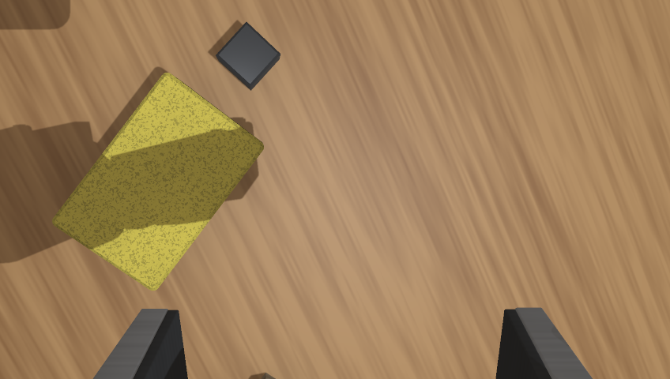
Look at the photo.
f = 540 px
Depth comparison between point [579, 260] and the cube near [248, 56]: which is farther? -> point [579, 260]
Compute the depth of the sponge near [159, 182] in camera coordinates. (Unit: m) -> 0.305
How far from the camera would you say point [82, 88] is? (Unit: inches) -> 13.0
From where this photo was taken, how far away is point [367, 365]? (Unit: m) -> 0.374
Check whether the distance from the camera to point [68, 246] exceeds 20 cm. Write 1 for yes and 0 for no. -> 1
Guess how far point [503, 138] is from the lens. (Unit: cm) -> 37.1
